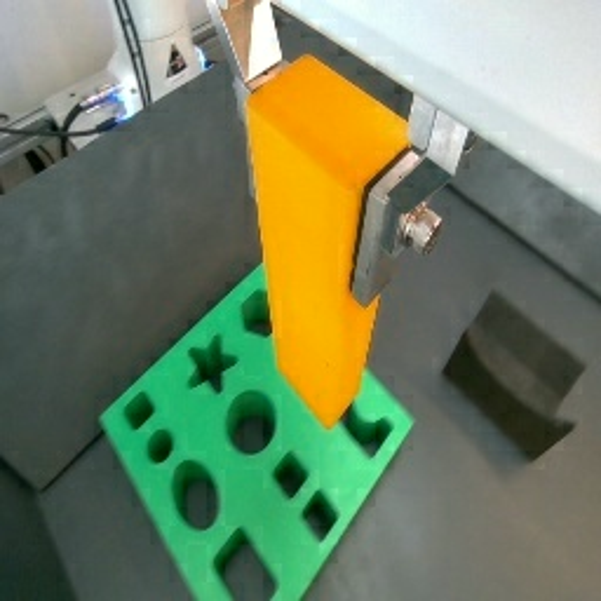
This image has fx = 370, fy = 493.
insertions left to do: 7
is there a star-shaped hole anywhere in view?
yes, there is one
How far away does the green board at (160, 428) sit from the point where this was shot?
37.0 cm.
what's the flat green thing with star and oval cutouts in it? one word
board
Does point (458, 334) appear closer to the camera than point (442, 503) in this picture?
Nope.
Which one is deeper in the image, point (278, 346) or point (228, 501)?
Point (228, 501).
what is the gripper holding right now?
a long orange block
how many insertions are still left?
7 insertions
